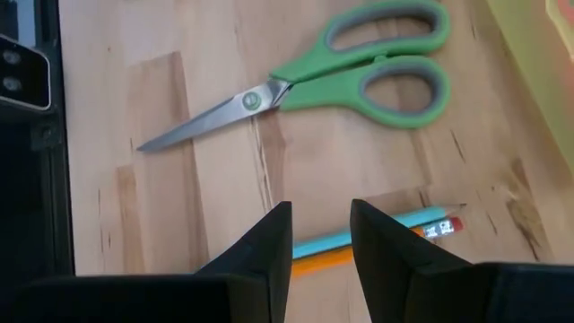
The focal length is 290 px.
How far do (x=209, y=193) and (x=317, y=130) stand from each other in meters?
0.07

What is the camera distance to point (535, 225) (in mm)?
141

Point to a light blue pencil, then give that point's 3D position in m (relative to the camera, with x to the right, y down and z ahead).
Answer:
[423, 217], at (0.067, 0.028, 0.147)

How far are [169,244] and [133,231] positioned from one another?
2.8 centimetres

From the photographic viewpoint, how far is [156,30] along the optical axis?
199 millimetres

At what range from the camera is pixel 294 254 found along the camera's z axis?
158 millimetres

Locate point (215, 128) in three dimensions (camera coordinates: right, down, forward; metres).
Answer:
(-0.048, -0.021, 0.178)

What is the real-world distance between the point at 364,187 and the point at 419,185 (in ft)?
0.09

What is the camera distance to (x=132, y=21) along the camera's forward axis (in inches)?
8.03

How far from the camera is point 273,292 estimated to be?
2.52 inches

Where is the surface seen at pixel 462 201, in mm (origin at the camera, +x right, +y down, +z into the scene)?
(88, 20, 149)

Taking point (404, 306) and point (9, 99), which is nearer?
point (404, 306)

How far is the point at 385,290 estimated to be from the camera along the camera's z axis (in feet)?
0.23

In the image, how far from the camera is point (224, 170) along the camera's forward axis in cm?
17.5

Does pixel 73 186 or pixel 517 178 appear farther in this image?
pixel 73 186

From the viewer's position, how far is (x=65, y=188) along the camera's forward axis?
19.4 centimetres

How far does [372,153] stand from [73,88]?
213 millimetres
